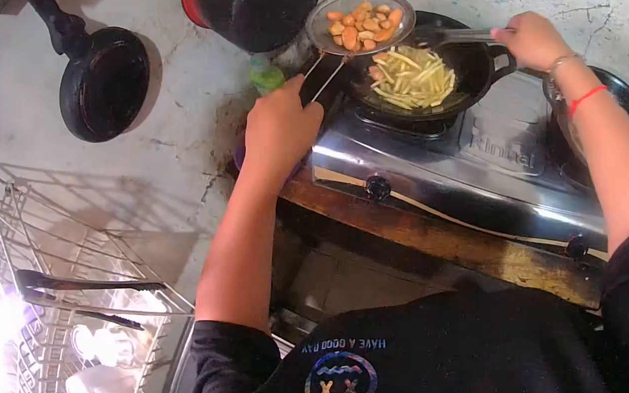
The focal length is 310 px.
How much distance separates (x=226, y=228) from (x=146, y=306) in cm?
25.6

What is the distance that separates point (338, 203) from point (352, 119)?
184 mm

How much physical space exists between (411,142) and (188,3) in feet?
1.54

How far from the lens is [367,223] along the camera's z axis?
24.41 inches

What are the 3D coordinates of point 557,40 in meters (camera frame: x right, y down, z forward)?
(0.281, -0.192, 0.245)

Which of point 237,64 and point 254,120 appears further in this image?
point 237,64

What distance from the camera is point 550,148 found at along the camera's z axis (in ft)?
1.50

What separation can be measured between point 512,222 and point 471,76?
284 mm

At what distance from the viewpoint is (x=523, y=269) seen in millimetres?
500

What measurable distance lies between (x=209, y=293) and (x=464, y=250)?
0.46 metres

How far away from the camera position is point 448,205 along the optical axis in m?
0.52

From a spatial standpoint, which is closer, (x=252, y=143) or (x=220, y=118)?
(x=252, y=143)

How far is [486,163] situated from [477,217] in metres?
0.10

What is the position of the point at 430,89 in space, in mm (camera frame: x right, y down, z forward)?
(208, -200, 513)

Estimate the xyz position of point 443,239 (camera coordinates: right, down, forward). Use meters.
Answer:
(0.245, 0.086, 0.546)

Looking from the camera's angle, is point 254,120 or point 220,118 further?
point 220,118

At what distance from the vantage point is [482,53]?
46.2 centimetres

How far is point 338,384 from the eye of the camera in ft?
0.70

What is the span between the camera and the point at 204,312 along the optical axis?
300 mm

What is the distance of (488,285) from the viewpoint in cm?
49.1

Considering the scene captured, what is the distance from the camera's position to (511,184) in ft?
1.54
